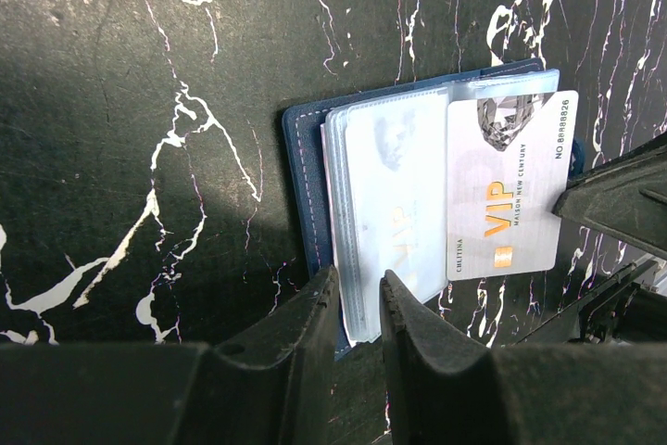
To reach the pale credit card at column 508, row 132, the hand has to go right.
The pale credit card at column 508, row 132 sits 167 millimetres from the camera.
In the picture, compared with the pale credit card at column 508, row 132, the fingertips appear lower.
